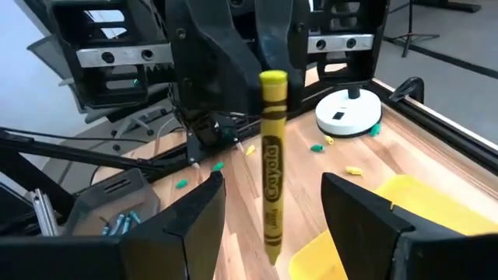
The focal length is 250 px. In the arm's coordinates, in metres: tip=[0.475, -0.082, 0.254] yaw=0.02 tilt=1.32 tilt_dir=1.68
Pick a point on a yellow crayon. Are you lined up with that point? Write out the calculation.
Yellow crayon: at (272, 162)
Where the gripper would land if lowered vertically: (278, 182)
Error right in the picture ≈ 0.002 m
Error up in the picture ≈ -0.006 m, ignoring height (the point only appears above the landing spot because of the viewpoint)
Picture right, in the arm's axes = (cos(yaw), sin(yaw)) = (cos(0.02), sin(0.02)) = (1.000, 0.020)
Picture up, in the arm's axes = (-sin(yaw), cos(yaw)) = (-0.020, 1.000)
Move = error right * picture right + error up * picture up = 0.002 * (1.000, 0.020) + (-0.006) * (-0.020, 1.000) = (0.002, -0.006) m
Goal = tip + move = (0.475, -0.082) + (0.002, -0.006) = (0.477, -0.088) m
Length of the move = sqrt(0.002^2 + (-0.006)^2) = 0.006 m
Lined up (within 0.02 m)? 0.006 < 0.02, so yes
